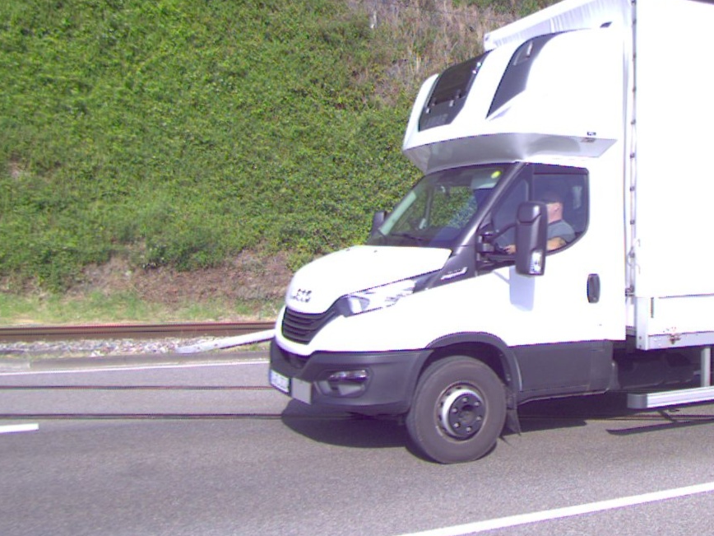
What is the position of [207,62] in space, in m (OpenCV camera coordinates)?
(-4.05, -5.54, 23.54)

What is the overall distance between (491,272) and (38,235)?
1413 centimetres

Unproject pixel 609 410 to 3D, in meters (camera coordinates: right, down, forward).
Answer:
(2.43, 1.32, 7.55)

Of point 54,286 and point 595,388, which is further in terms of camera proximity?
point 54,286

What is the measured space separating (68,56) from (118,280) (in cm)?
836

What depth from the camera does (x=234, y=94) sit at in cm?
2255

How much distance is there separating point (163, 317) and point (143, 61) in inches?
367

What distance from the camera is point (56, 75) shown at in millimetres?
22620

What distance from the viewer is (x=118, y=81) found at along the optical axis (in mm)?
22626

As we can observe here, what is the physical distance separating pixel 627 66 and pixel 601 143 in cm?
69

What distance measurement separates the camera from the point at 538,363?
5892 mm

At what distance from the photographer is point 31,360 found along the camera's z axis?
11.2 m

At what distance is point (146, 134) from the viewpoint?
21601mm

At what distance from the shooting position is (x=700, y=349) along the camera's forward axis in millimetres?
7062

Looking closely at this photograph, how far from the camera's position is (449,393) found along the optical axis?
6.03 metres

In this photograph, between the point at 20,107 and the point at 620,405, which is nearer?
the point at 620,405

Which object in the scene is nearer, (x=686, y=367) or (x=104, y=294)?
(x=686, y=367)

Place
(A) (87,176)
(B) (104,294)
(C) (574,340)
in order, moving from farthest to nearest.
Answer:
(A) (87,176)
(B) (104,294)
(C) (574,340)

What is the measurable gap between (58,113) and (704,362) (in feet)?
60.0

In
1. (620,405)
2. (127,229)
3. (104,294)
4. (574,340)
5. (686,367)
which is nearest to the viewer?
(574,340)

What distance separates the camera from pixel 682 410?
7499mm

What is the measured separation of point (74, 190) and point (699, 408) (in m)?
15.8

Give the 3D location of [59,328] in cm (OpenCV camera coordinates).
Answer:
(-491, 98, 1475)
